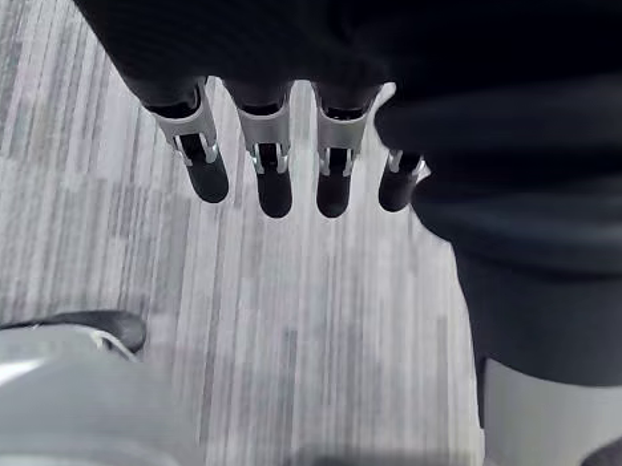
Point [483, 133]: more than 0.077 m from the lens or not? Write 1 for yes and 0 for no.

0

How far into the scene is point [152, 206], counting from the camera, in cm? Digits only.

57.6

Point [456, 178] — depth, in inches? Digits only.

2.6

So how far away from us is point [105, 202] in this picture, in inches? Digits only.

22.1

